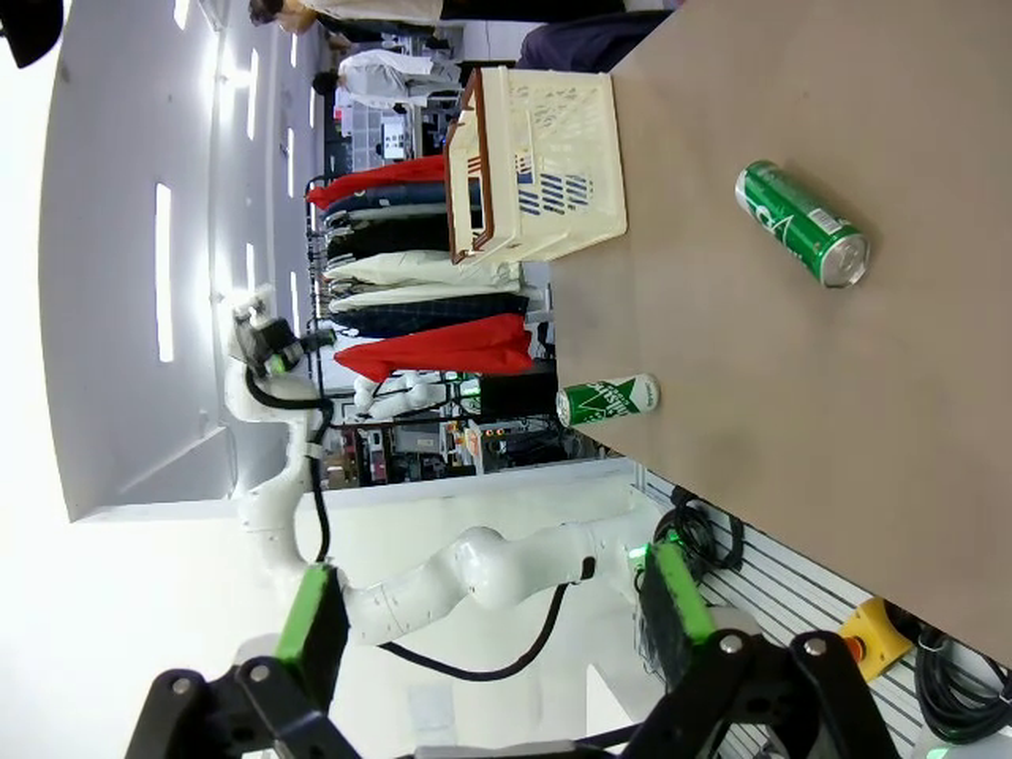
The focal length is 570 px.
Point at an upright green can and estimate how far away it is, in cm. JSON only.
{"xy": [604, 400], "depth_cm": 73.1}
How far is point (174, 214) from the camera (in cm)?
315.8
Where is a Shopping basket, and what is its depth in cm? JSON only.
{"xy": [538, 166], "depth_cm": 74.6}
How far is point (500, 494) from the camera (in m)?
2.082
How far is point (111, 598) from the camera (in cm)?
178.7
